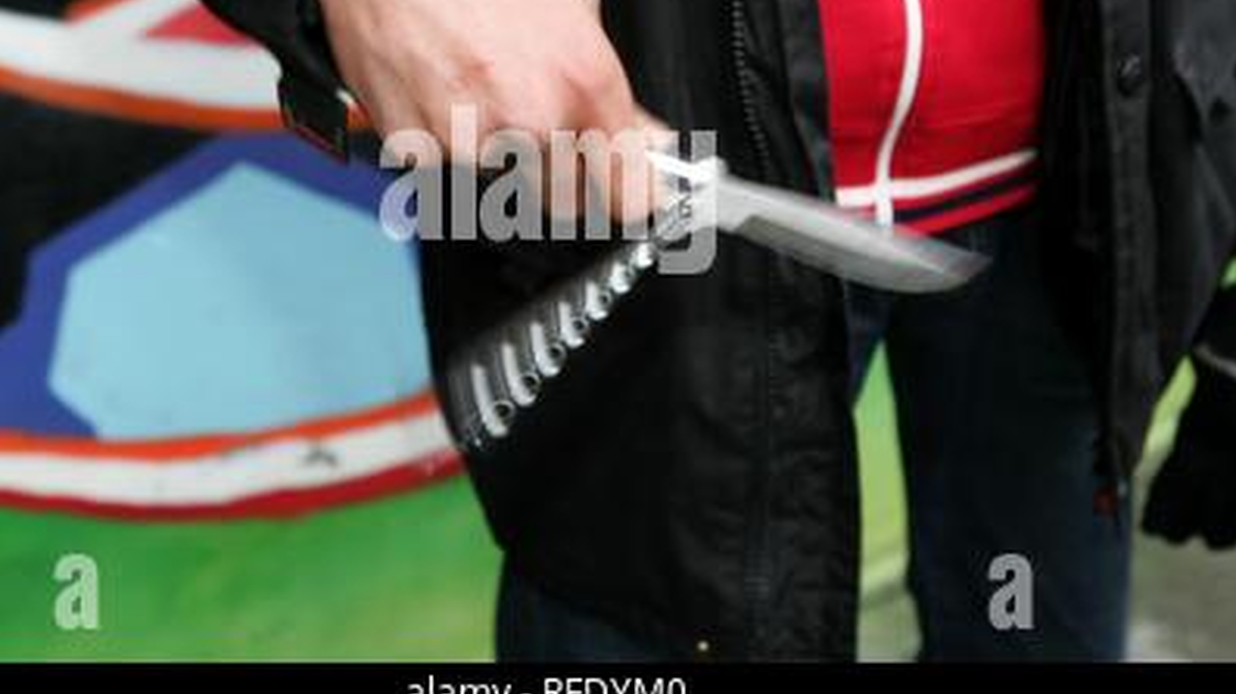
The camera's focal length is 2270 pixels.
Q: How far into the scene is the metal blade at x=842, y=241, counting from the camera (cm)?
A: 84.9 cm from the camera.
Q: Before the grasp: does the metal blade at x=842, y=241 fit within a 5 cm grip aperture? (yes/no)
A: yes
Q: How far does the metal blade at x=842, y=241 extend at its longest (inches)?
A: Somewhere around 3.9 in.
